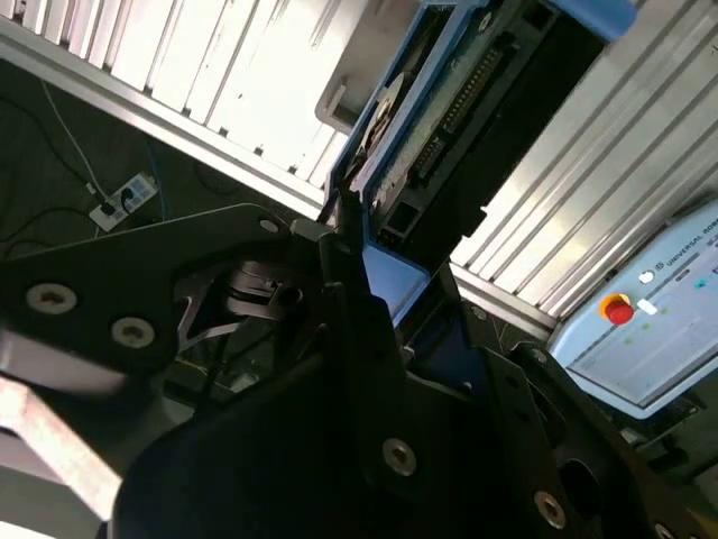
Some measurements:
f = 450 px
The camera sees the control pendant located at (662, 326) at a depth of 0.560m.
The spot at (625, 281) sits 0.521m from the camera.
In the depth comparison of the spot at (118, 405) and the disk located at (449, 107), the closer one is the spot at (118, 405).
From the lens, the spot at (439, 202) is about 0.116m away.
The spot at (458, 368) is at a depth of 0.110m.
